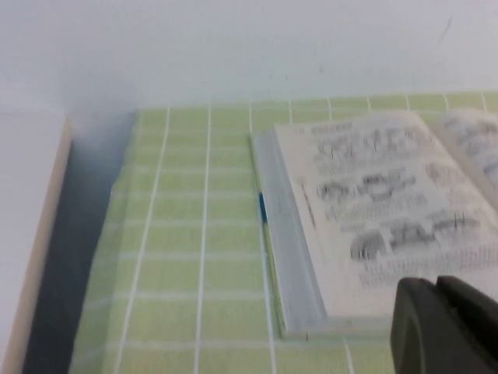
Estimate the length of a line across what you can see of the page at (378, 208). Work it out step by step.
Actual size ≈ 16.2 cm
Endpoints: (304, 227), (474, 186)
Apparent size = √((474 - 304)² + (227 - 186)²) = 175 px
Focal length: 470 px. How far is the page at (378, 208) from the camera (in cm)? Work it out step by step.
Depth = focal length × actual size / apparent size = 470 × 16.2 / 175 = 43.5 cm
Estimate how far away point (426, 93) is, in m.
0.61
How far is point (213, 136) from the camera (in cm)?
54.3
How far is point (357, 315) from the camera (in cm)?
31.9
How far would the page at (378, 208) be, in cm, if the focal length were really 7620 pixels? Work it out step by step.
Depth = focal length × actual size / apparent size = 7620 × 16.2 / 175 = 705.4 cm
